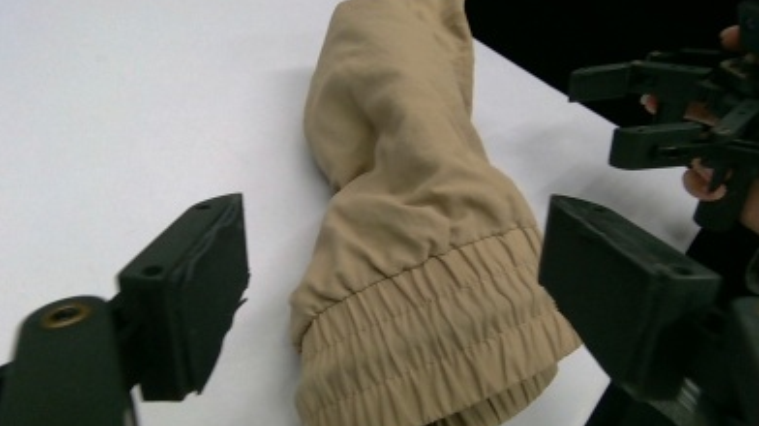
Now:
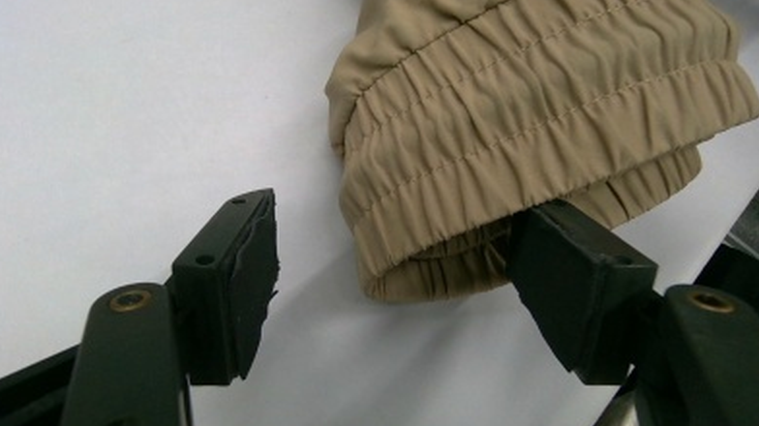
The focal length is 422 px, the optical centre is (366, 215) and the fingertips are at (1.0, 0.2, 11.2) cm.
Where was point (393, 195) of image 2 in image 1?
[334, 407]
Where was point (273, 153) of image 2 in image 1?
[245, 341]
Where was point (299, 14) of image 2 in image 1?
[272, 207]
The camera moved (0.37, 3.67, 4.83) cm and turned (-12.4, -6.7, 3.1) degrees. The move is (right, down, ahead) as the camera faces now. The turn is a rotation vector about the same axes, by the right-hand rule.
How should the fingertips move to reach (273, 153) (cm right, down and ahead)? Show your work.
Match in image 1: (245, 341)
Lens distortion: small
Without the rotation = (245, 341) rotated by (12.4, 6.7, -3.1) degrees = (305, 249)
Disparity in y = 249 - 153 = 96 px
Pixels from centre = 249 - 215 = 34 px
Depth = (focal length × move down - pixels from centre × move ahead) / disparity = (422 × 3.67 - 34 × 4.83) / 96 = (1548.74 - 164.22) / 96 = 1384.52 / 96 = 14.4 cm
Right of the camera = (x - centre x) × depth / focal length = (273 - 366) × 14.4 / 422 = -3.2 cm
Down from the camera = (y - centre y) × depth / focal length = (153 - 215) × 14.4 / 422 = -2.1 cm
From the fingertips = (right, down, depth) - fingertips = (-3.2, -2.1, 14.4) - (1.0, 0.2, 11.2) = (-4.2, -2.3, 3.2) cm
Between the fingers? no
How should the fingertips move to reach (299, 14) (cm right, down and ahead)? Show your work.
Match in image 1: (272, 207)
Lens distortion: small
Without the rotation = (272, 207) rotated by (12.4, 6.7, -3.1) degrees = (318, 119)
Disparity in y = 119 - 14 = 105 px
Pixels from centre = 119 - 215 = -96 px
Depth = (focal length × move down - pixels from centre × move ahead) / disparity = (422 × 3.67 - (-96) × 4.83) / 105 = (1548.74 - (-463.68)) / 105 = 2012.42 / 105 = 19.2 cm
Right of the camera = (x - centre x) × depth / focal length = (299 - 366) × 19.2 / 422 = -3.0 cm
Down from the camera = (y - centre y) × depth / focal length = (14 - 215) × 19.2 / 422 = -9.1 cm
From the fingertips = (right, down, depth) - fingertips = (-3.0, -9.1, 19.2) - (1.0, 0.2, 11.2) = (-4.0, -9.3, 8.0) cm
Between the fingers? no
